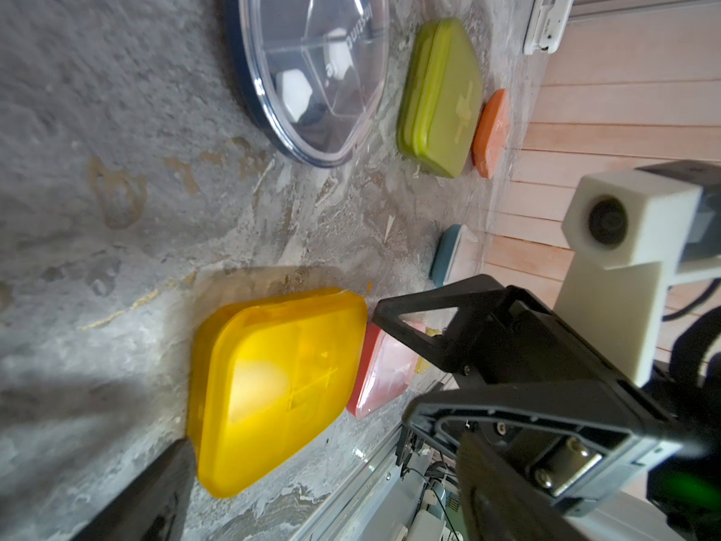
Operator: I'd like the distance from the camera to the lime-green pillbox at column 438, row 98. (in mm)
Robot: 180 millimetres from the camera.
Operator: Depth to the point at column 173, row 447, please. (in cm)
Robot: 8.0 centimetres, roughly.
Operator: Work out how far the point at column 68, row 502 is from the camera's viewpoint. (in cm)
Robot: 7.7 centimetres.
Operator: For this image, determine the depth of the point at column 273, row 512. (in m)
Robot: Roughly 0.182 metres.
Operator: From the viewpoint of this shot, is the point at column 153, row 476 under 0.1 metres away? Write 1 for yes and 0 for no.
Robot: 1
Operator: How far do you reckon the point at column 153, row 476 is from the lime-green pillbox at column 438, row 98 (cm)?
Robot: About 20.2 centimetres, straight-line.
